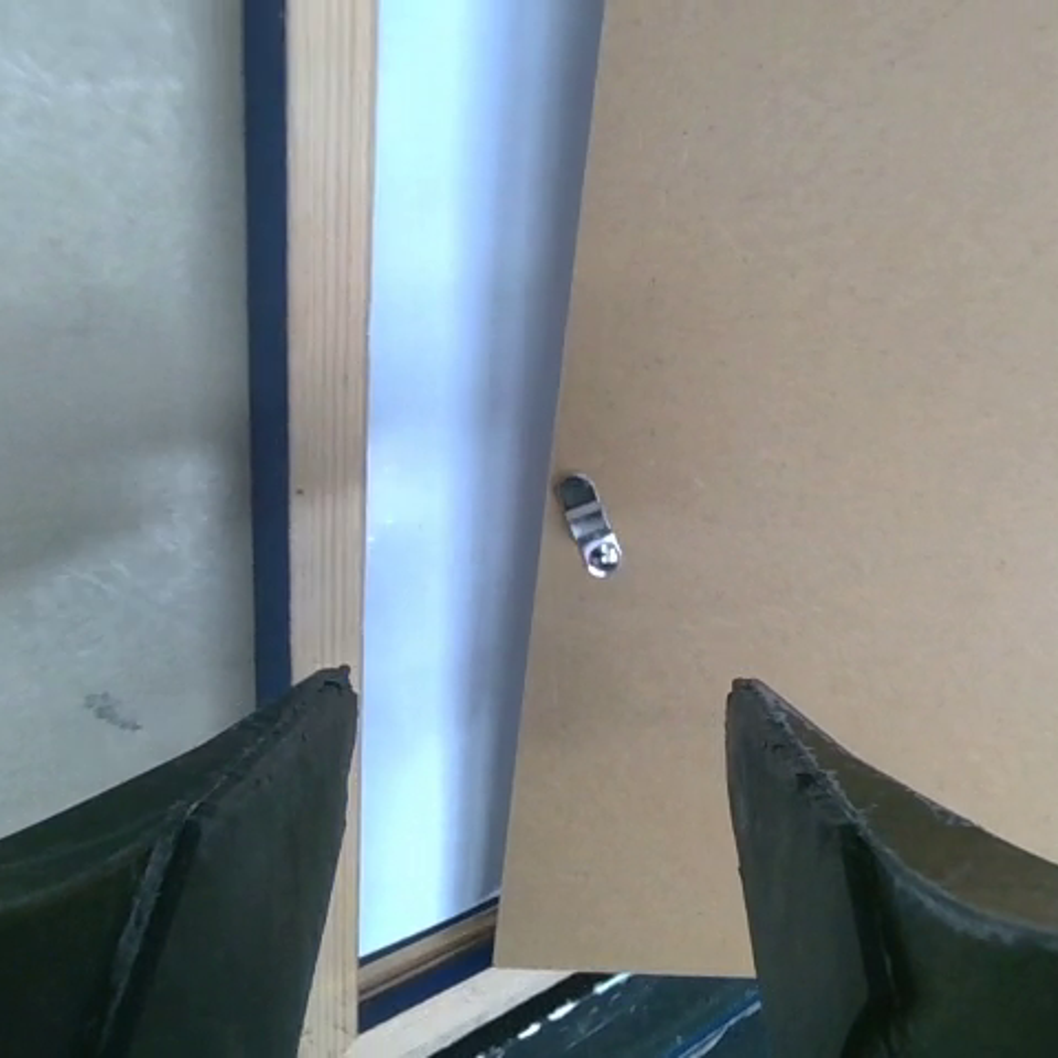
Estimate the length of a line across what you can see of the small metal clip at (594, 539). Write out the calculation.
Actual size ≈ 2.3 cm
Edges: (568, 477), (610, 575)
Size in pixels = sqrt((610 - 568)^2 + (575 - 477)^2) = 107 px
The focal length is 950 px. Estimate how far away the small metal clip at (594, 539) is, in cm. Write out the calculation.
Distance = focal length * actual size / size in pixels = 950 * 2.3 / 107 = 20.4 cm
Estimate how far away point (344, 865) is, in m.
0.223
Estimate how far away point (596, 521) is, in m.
0.201
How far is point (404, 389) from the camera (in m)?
0.195
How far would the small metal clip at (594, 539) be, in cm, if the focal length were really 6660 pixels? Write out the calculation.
Distance = focal length * actual size / size in pixels = 6660 * 2.3 / 107 = 143.2 cm
